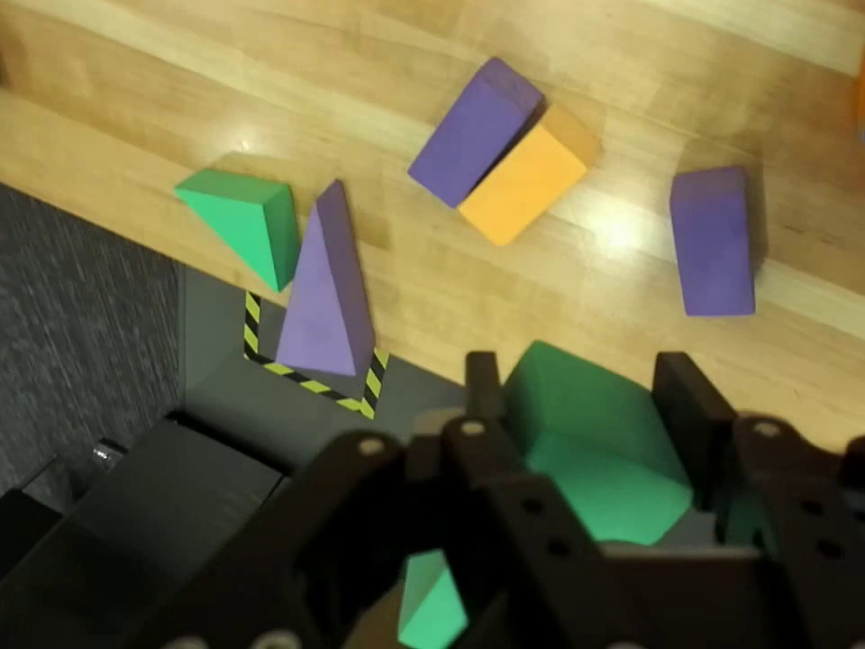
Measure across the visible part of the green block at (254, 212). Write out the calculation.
Physical size ≈ 5.7 cm
Edge pixels: (226, 242), (283, 184)
Apparent size = √((283 − 226)² + (242 − 184)²) = 81 px
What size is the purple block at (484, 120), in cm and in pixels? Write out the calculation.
Physical size ≈ 8.1 cm
Edge pixels: (431, 191), (520, 74)
Apparent size = √((520 − 431)² + (191 − 74)²) = 147 px
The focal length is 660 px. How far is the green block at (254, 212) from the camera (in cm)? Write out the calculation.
Depth = focal length × physical size / apparent size = 660 × 5.7 / 81 = 46.4 cm
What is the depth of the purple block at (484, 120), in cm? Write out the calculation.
Depth = focal length × physical size / apparent size = 660 × 8.1 / 147 = 36.4 cm
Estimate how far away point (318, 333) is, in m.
0.491
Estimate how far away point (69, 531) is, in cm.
207.5
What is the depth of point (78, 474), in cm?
312.4
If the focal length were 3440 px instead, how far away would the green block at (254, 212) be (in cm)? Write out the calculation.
Depth = focal length × physical size / apparent size = 3440 × 5.7 / 81 = 242.1 cm
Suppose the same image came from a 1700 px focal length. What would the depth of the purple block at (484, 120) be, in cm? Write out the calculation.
Depth = focal length × physical size / apparent size = 1700 × 8.1 / 147 = 93.7 cm
